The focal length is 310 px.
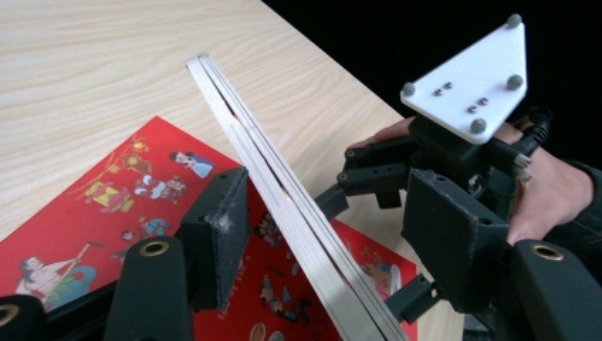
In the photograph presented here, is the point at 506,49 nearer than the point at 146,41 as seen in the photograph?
Yes

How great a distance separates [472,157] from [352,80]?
0.317 meters

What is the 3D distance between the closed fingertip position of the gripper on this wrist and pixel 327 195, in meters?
0.108

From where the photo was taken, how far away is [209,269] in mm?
69

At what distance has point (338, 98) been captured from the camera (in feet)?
1.319

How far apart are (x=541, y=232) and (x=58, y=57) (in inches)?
13.91

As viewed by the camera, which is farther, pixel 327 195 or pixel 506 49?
pixel 327 195

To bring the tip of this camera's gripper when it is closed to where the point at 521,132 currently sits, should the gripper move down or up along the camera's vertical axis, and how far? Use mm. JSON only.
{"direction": "up", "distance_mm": 29}

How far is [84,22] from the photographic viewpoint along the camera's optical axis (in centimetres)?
27.7

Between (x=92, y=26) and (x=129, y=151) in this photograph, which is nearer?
(x=129, y=151)

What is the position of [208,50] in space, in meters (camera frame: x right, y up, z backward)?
(-0.102, 0.133, -0.338)

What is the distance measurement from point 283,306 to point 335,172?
0.501ft

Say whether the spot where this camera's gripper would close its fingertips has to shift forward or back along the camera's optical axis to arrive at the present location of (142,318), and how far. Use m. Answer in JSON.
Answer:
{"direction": "back", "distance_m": 0.065}

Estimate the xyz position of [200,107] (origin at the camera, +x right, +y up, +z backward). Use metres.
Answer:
(-0.091, 0.057, -0.279)

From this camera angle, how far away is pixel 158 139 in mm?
221

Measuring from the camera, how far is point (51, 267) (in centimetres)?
14.8

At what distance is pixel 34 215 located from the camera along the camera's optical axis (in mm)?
158

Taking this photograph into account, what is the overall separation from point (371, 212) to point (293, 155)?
9.2 centimetres

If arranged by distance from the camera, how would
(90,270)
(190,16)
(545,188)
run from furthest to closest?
(190,16) → (545,188) → (90,270)

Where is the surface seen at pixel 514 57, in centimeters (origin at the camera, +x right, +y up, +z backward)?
(11.7, 6.2, -16.7)

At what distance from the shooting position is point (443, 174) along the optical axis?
191 mm

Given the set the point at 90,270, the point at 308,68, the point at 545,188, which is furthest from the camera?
the point at 308,68

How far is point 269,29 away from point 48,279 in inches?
15.57

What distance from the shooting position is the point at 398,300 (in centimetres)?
16.2

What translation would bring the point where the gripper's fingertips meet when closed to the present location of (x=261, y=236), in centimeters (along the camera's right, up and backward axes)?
(-3.6, -3.8, -9.7)

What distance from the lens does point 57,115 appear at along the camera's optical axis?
209 millimetres

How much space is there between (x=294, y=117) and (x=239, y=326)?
0.221 m
